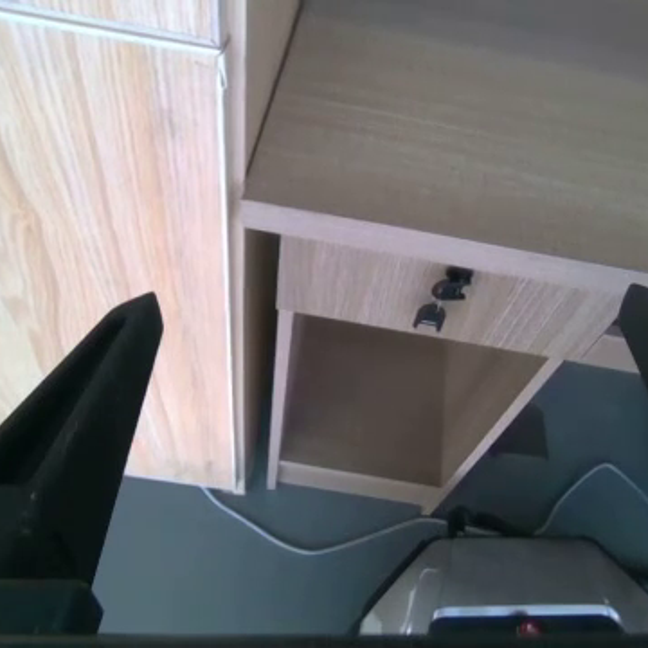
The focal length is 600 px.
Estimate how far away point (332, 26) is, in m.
0.561
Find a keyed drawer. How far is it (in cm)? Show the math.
Pixel: (346, 285)
Opposite edges: (280, 272), (605, 328)
Size in the image = √((605 − 280)² + (328 − 272)²) = 330 px
True size ≈ 28.5 cm
Depth = focal length × true size / size in the image = 600 × 28.5 / 330 = 51.8 cm
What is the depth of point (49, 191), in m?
0.450
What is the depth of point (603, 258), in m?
0.433
